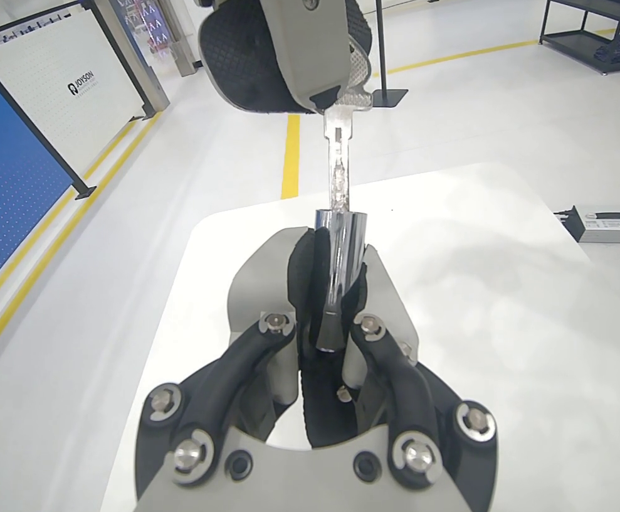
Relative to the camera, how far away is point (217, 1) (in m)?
0.089

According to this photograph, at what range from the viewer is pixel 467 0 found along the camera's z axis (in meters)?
3.856

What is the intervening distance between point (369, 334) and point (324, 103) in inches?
2.95

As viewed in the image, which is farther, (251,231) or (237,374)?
(251,231)

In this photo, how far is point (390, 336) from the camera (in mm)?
85

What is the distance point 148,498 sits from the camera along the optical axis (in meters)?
0.054

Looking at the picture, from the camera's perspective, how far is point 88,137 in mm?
2495

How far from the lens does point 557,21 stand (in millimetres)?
2621

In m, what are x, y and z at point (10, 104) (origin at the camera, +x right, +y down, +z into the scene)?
(-1.974, -0.998, 1.797)

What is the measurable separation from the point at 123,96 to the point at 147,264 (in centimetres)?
243.4

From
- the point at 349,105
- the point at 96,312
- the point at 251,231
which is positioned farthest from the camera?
the point at 96,312

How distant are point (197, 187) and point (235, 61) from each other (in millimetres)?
2091

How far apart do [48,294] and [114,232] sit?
0.504 meters

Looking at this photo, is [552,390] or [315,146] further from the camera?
[315,146]

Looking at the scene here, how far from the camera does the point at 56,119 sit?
85.51 inches

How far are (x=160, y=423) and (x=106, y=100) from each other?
3.592 metres

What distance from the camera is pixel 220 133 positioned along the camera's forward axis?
256.2 cm

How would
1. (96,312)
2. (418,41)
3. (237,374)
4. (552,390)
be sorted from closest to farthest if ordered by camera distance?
1. (237,374)
2. (552,390)
3. (96,312)
4. (418,41)

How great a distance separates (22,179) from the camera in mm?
1862

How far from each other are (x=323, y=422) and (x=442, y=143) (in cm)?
198.6

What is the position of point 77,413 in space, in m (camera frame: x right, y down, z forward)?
(-0.869, 0.587, 1.062)

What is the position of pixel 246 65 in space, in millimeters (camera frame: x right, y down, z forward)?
(-21, -62, 95)

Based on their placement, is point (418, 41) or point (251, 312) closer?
point (251, 312)
